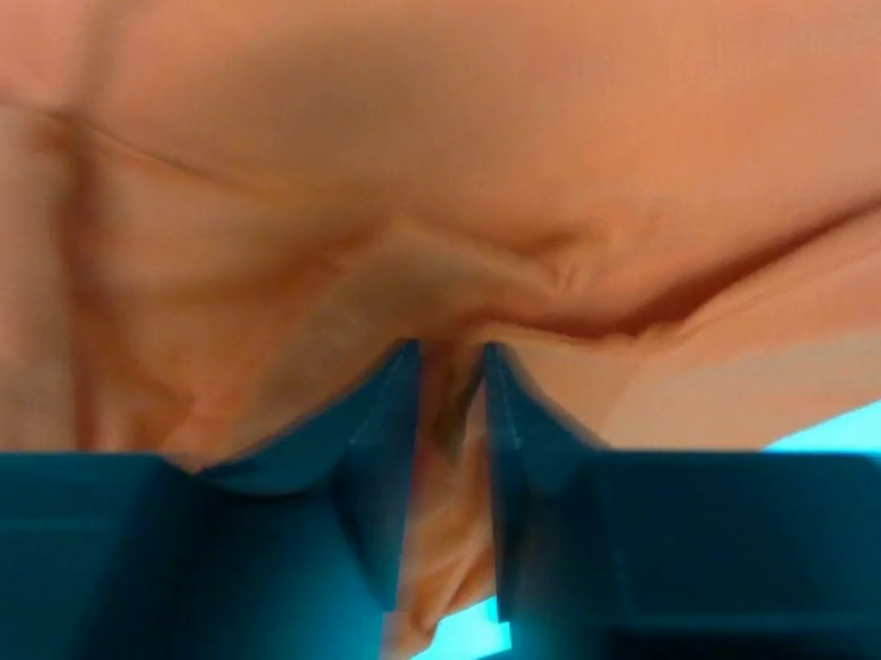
Figure out whether the cloth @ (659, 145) lies left or right of the hand.

Confirmed: right.

Along the approach axis only, how far from the fingertips to the cloth?

Approx. 5.7 cm.

